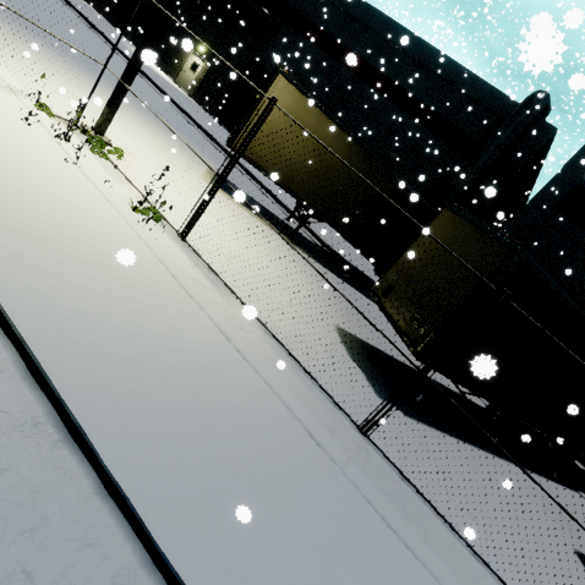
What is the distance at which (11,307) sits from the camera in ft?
12.0

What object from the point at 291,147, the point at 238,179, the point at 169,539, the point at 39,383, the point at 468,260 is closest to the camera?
the point at 169,539

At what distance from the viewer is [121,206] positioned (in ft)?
22.2

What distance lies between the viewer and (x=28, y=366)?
3.43 m

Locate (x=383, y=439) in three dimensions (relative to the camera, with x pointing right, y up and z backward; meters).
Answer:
(1.56, -2.51, -6.47)

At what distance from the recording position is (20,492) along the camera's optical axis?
266 cm

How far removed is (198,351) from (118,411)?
1.50 meters

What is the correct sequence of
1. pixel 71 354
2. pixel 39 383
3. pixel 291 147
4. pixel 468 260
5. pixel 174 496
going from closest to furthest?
pixel 174 496 → pixel 39 383 → pixel 71 354 → pixel 468 260 → pixel 291 147

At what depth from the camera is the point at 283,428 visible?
473cm

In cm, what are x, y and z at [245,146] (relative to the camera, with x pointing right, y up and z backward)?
(-81, 258, -710)

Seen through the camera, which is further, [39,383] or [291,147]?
[291,147]

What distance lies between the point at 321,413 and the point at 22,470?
154 inches

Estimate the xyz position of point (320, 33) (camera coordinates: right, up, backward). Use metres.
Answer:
(1.79, 16.15, -25.03)

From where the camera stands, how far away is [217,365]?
4.90 m

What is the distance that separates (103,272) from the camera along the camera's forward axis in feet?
16.4

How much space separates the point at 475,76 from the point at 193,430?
23.7m

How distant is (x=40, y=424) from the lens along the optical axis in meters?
3.13

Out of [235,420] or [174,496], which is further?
[235,420]

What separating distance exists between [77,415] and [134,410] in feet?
1.60

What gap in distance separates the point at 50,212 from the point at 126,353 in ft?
8.25

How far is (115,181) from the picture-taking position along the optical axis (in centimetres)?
795

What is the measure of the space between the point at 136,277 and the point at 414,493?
16.8 ft
